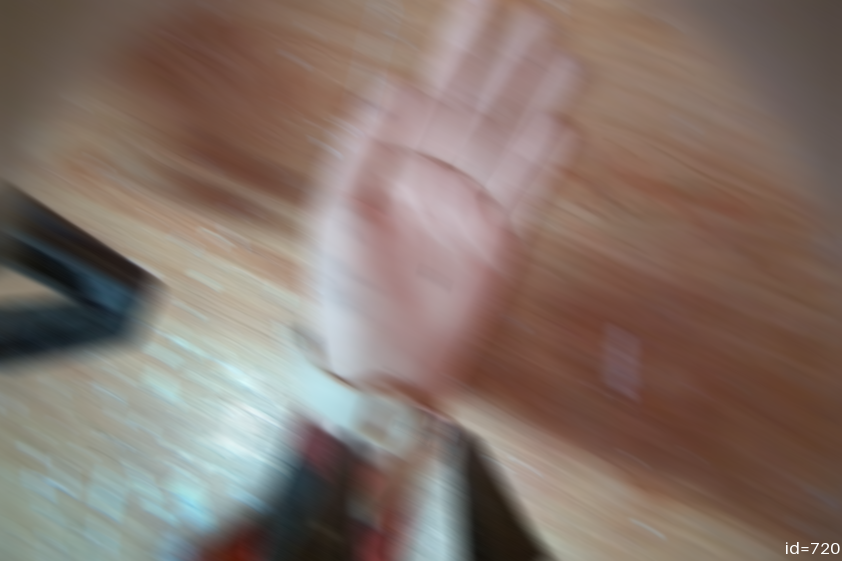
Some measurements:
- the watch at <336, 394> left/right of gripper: left
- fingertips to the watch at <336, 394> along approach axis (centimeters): 2.6
